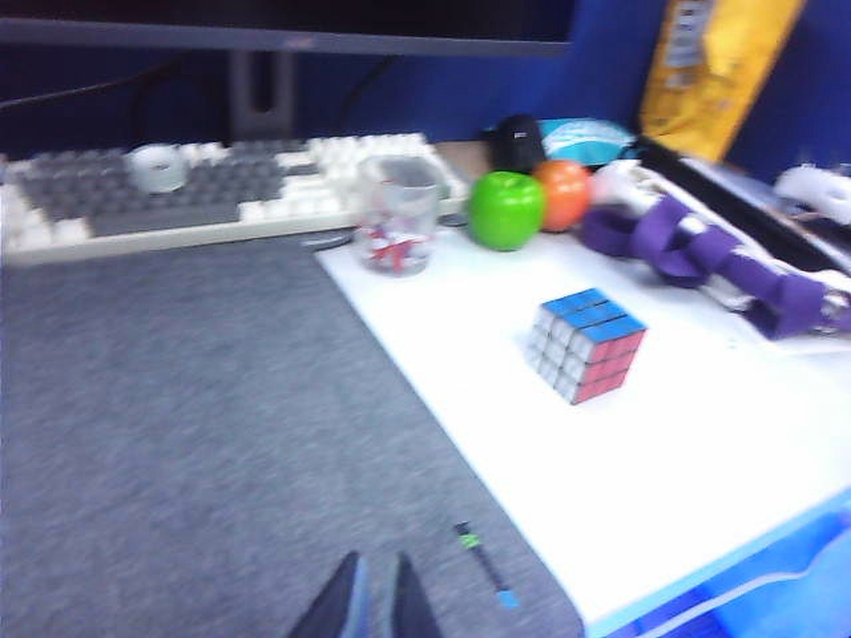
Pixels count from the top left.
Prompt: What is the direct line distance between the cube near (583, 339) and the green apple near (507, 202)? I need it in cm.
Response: 22.2

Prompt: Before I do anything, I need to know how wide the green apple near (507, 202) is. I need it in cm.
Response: 7.6

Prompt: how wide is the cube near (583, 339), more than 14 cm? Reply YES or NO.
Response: NO

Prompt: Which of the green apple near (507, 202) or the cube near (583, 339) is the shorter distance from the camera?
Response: cube

